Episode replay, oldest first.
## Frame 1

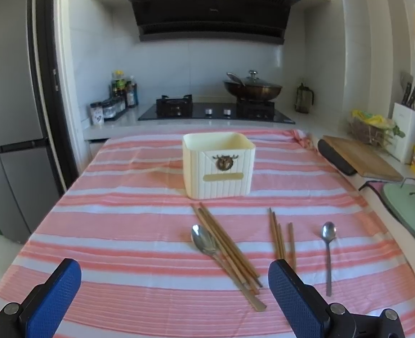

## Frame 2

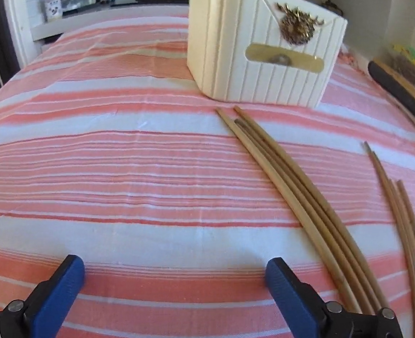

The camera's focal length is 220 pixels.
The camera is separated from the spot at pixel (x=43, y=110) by 7.3 inches.
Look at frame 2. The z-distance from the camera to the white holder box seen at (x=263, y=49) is 7.2 inches.
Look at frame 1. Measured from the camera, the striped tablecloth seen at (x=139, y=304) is 10.6 inches away.
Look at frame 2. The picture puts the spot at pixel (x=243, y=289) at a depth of 4.0 inches.
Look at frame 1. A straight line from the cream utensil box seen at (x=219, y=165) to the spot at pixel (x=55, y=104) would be 29.9 inches long.
